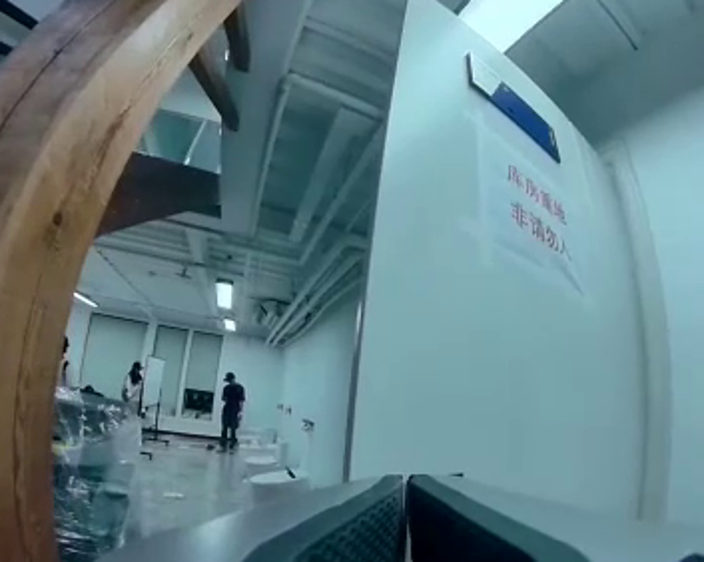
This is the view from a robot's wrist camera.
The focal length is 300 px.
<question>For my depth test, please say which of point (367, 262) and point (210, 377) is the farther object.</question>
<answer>point (210, 377)</answer>
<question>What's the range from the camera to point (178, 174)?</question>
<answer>approx. 105.1 cm</answer>
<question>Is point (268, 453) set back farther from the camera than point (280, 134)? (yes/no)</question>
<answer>yes</answer>
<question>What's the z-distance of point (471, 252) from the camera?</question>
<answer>approx. 34.3 cm</answer>
